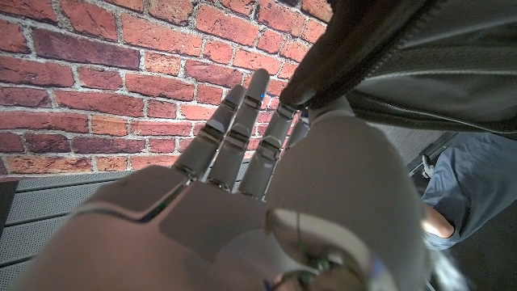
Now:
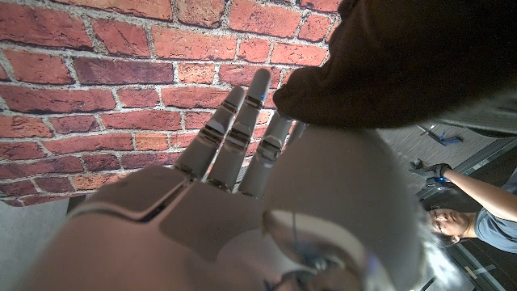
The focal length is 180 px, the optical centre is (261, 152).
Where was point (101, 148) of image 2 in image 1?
[49, 127]
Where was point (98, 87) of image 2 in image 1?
[57, 62]
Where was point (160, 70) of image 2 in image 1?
[126, 55]
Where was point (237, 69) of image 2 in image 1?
[202, 66]
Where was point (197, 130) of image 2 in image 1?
[159, 120]
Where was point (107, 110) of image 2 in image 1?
[63, 86]
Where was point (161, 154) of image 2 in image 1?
[119, 140]
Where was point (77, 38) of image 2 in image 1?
[40, 10]
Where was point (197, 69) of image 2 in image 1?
[163, 60]
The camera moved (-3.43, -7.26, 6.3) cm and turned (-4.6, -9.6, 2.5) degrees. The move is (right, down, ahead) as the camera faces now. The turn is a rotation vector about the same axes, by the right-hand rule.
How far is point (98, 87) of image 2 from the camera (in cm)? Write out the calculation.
Same point in image 1: (57, 62)
Lens distortion: small, but non-square pixels can throw off triangulation
Estimated depth ~ 41.3 cm
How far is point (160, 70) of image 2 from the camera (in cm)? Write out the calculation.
Same point in image 1: (126, 55)
Lens distortion: small, but non-square pixels can throw off triangulation
Estimated depth ~ 43.0 cm
